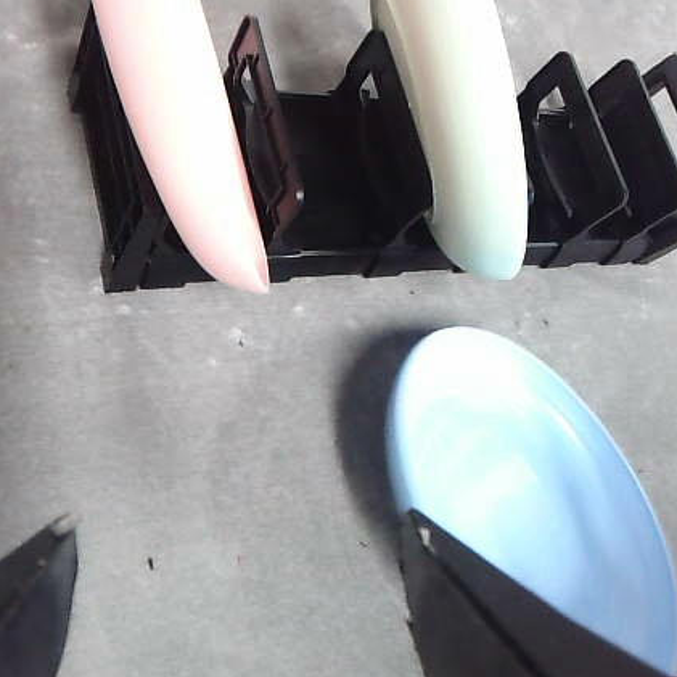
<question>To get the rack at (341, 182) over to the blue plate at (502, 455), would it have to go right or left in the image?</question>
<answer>right</answer>
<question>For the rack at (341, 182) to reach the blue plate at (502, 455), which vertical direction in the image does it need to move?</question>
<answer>down</answer>
